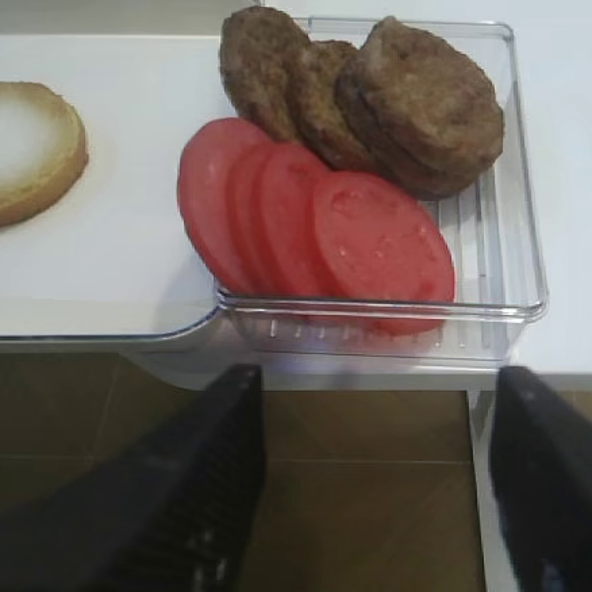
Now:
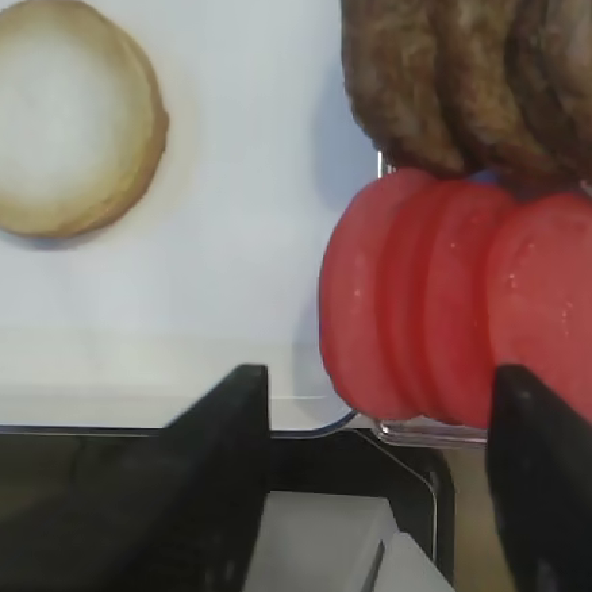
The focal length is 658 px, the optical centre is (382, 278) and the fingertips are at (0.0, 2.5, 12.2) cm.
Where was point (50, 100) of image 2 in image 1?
out of view
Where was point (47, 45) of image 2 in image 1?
[8, 106]
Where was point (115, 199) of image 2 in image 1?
[32, 190]
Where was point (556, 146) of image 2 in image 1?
[369, 141]
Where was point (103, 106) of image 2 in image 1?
[39, 137]
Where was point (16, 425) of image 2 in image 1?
out of view
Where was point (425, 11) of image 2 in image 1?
[280, 57]
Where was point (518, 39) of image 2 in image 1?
[341, 78]
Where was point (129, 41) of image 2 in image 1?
[71, 107]
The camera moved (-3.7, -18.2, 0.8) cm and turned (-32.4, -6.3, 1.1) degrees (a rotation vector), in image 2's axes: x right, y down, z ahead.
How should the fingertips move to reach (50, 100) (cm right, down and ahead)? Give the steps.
Match in image 1: out of view, so can't triangulate
Depth ≈ 26.5 cm
Right of the camera ≈ -13.2 cm
Down from the camera ≈ -7.1 cm
From the fingertips = (right, down, depth) − fingertips = (-13.2, -7.1, 26.5) − (0.0, 2.5, 12.2) = (-13.2, -9.6, 14.3) cm
Would closing now pinch that exact spot? no
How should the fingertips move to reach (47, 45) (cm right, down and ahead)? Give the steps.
Match in image 1: (8, 106)
Lens distortion: small
With the camera's turn undone = (8, 106) rotated by (32.4, 6.3, -1.1) degrees = (-32, -382)
Disparity in y = -382 − 45 = -427 px
Pixels from centre = -382 − 278 = -660 px
Depth = (focal length × move down − pixels from centre × move ahead) / disparity = (658 × (-18.2) − (-660) × 0.8) / (-427) = (-11975.6 − (-528)) / (-427) = -11447.6 / (-427) = 26.8 cm
Right of the camera ≈ -13.4 cm
Down from the camera ≈ -9.4 cm
From the fingertips = (right, down, depth) − fingertips = (-13.4, -9.4, 26.8) − (0.0, 2.5, 12.2) = (-13.4, -11.9, 14.6) cm
Would closing now pinch that exact spot? no
